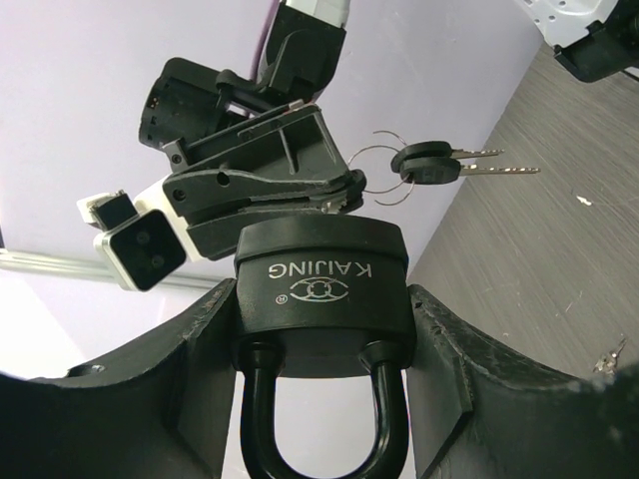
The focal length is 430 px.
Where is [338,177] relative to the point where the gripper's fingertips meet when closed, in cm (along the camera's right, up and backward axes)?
(0.9, 4.5, -3.6)

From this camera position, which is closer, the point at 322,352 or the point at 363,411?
the point at 322,352

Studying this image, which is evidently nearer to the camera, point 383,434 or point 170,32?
point 383,434

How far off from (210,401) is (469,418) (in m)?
0.06

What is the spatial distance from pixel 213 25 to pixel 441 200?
1.883 ft

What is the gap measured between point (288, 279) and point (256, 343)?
0.066 ft

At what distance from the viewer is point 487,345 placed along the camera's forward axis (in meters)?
0.09

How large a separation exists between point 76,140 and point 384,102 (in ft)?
1.90

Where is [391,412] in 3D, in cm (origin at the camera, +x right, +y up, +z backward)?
(1.9, -4.4, -10.9)

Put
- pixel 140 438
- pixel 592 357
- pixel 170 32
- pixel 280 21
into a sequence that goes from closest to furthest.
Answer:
pixel 140 438 → pixel 280 21 → pixel 592 357 → pixel 170 32

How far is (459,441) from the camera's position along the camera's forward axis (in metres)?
0.08

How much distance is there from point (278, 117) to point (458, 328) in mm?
179

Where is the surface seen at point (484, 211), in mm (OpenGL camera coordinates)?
(315, 54, -818)

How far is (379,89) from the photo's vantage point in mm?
786

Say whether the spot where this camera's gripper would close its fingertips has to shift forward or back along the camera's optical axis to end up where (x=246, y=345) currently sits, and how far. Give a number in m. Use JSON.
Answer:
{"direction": "back", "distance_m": 0.030}

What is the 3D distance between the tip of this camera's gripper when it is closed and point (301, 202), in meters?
0.07

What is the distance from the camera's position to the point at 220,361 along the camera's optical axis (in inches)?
4.47

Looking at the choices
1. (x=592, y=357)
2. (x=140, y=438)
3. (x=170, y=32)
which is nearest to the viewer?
(x=140, y=438)

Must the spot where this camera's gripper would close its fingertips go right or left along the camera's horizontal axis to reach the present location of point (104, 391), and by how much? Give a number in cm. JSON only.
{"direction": "left", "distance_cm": 2.7}

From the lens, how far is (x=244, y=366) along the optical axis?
0.12 metres

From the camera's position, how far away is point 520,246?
0.71 meters

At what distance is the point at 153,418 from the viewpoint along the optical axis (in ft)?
0.23

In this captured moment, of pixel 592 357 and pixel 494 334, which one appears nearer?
pixel 592 357

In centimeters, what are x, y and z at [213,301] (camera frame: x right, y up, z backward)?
(-3.0, -1.7, -12.1)

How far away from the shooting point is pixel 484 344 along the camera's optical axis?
9.0 cm

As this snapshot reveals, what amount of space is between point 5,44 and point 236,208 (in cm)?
71.2

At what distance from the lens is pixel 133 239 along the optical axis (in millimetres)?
266
